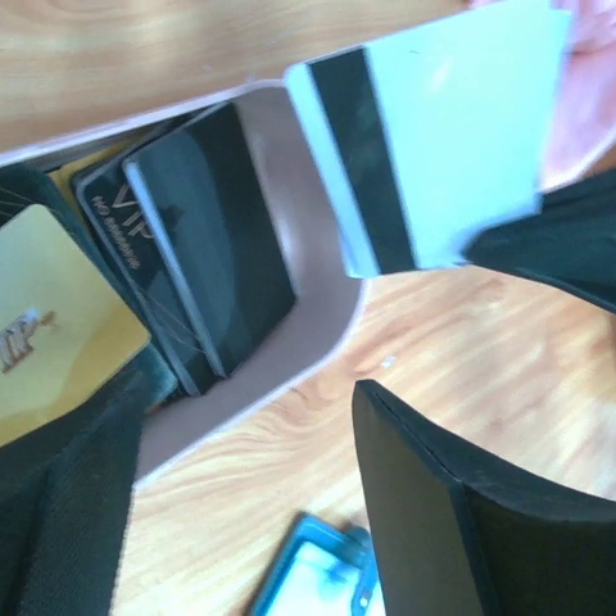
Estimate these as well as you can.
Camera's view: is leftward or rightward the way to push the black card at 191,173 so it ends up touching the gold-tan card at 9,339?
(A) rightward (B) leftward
(B)
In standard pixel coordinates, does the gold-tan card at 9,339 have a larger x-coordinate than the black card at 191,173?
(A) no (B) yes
(A)
